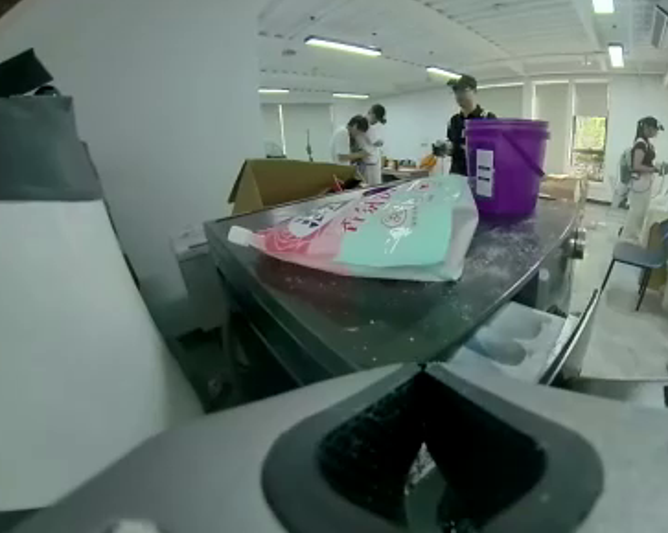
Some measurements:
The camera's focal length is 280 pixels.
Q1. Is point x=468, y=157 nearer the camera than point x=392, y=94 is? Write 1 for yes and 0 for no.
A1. 1

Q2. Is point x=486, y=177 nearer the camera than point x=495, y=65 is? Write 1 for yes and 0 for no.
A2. 1

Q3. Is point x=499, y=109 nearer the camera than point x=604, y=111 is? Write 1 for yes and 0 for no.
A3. 0

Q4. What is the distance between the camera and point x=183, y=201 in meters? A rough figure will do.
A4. 1.3 metres

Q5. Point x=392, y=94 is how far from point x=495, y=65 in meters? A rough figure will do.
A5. 1.9 metres

